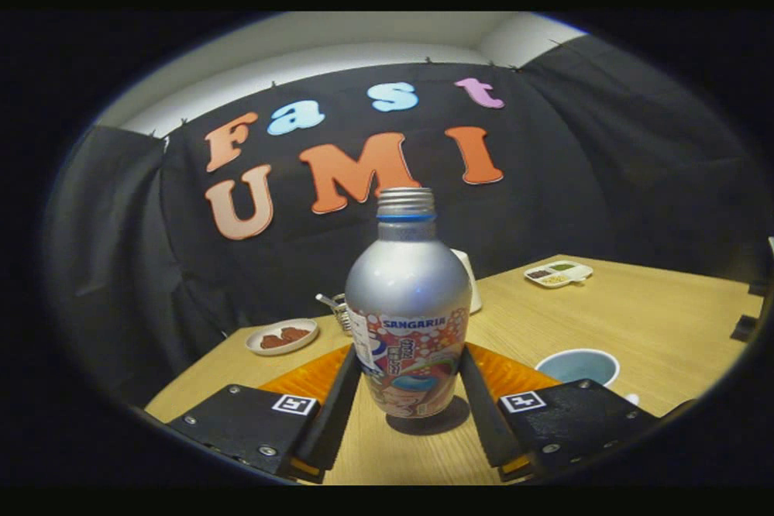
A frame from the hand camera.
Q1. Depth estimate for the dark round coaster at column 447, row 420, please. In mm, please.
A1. about 189 mm

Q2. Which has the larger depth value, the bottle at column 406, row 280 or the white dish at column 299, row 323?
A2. the white dish

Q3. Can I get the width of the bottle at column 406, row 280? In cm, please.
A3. about 5 cm

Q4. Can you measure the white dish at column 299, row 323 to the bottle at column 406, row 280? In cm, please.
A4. about 53 cm

